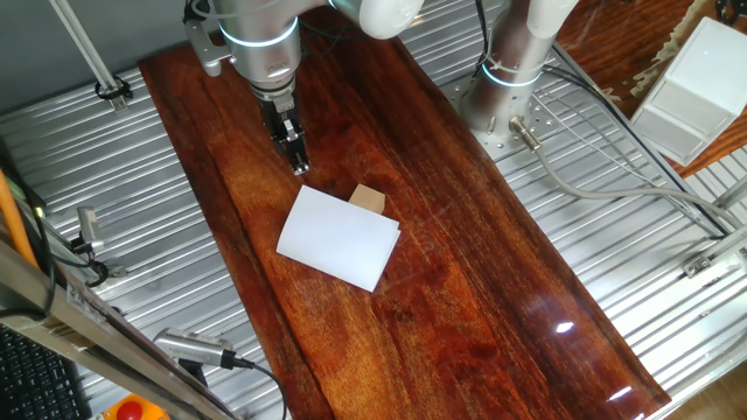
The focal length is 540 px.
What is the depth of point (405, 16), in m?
0.65
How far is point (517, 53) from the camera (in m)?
1.00
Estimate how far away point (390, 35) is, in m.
0.66
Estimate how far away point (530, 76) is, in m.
1.06
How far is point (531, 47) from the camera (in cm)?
98.5
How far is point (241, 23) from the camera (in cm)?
64.9
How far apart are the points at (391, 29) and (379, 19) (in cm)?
3.0
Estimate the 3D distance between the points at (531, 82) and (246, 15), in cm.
64.7
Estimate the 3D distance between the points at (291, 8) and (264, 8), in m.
0.05
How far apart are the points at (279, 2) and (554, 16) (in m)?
0.52
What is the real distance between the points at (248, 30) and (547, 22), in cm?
53.9
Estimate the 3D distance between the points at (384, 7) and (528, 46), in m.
0.46
